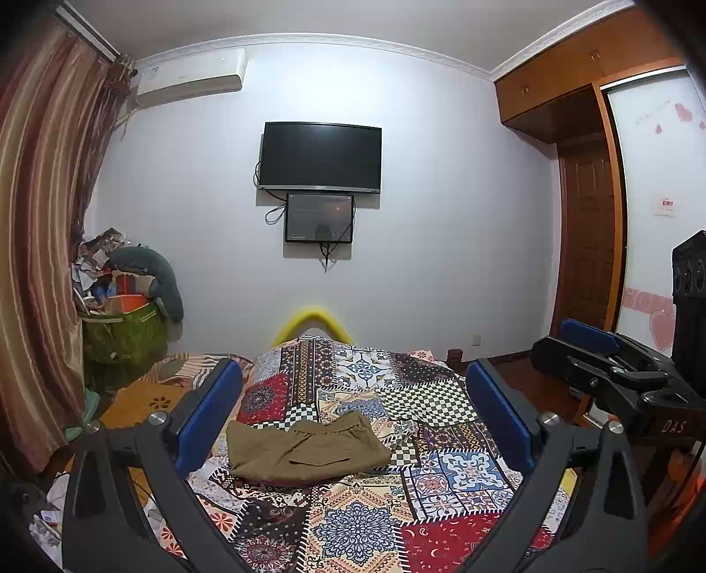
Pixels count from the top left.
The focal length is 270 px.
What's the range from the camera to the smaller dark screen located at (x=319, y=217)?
About 1.53 m.
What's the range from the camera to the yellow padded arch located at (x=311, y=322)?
About 1.67 m.
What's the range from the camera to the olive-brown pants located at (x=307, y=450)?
About 0.47 m.
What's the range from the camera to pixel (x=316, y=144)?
About 1.45 m.
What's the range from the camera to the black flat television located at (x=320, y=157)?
About 1.47 m.
